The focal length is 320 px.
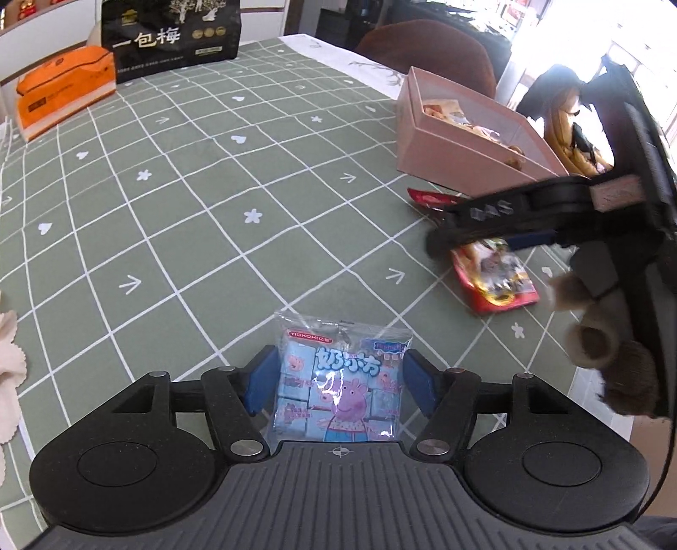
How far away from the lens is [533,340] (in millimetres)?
215

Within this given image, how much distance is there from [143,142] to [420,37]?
1.036 metres

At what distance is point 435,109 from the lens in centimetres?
36.0

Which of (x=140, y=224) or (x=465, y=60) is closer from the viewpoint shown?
(x=140, y=224)

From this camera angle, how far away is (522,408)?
6.9 cm

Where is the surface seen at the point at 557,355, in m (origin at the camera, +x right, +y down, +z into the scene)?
(0.181, 0.063, 0.212)

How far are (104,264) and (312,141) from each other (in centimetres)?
23.1

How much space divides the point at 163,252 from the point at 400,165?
23.4cm

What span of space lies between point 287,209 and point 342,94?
27.2 centimetres

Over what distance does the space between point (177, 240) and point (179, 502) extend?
0.640 feet

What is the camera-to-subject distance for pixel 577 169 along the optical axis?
136.1 cm

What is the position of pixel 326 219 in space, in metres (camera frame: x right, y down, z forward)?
(-0.010, -0.047, 0.245)

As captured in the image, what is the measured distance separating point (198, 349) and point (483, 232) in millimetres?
182

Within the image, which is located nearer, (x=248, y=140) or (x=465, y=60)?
(x=248, y=140)

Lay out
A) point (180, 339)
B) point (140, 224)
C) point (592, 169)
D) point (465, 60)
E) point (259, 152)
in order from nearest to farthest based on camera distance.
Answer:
point (180, 339) → point (140, 224) → point (259, 152) → point (465, 60) → point (592, 169)

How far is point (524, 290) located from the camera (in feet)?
0.719

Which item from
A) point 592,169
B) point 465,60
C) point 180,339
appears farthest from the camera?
point 592,169

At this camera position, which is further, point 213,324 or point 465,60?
point 465,60

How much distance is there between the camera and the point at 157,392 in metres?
0.077

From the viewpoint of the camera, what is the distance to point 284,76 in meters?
0.410

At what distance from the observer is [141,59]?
0.338 metres

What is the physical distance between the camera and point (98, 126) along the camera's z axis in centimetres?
26.5

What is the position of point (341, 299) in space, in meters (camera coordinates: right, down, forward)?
(0.002, 0.013, 0.205)
